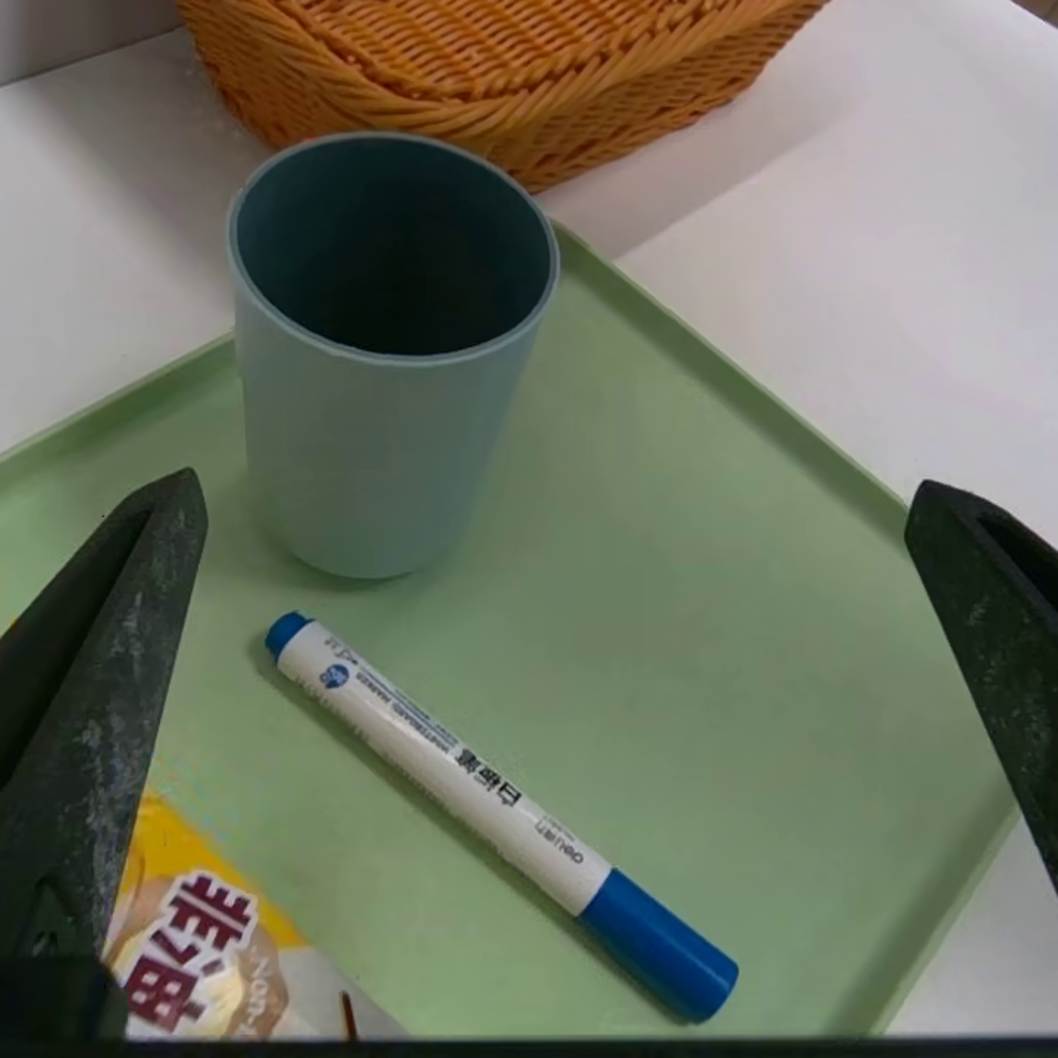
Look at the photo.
To make space for a caption beside the blue cap at x=660, y=949, away from the blue cup, should the image be padded on the left or right edge?

right

Looking from the camera, on which side of the blue cap at x=660, y=949 would you fail to find the blue cup, right or left?

right

